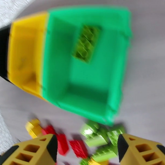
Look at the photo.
### Could you tell me how far apart the spot at pixel (6, 17) and the green bin at (95, 81) really are in inches?
16.5

### Quick check: how far is the spot at pixel (157, 135) from the spot at pixel (133, 73) in inches?
5.8

### How much further from the camera does the spot at pixel (6, 17) appear to be than the spot at pixel (87, 21) in inches?
5.4

### The green bin at (95, 81) is how far from the camera in inches?
8.5

### Which of the two, the spot at pixel (77, 143) or the spot at pixel (157, 135), is further from the camera?
spot at pixel (77, 143)

### Looking at this photo, what's the depth of the spot at pixel (133, 73) in inches?
7.3

### Need to know the nearer one: the spot at pixel (109, 155) or the spot at pixel (163, 79).
spot at pixel (163, 79)

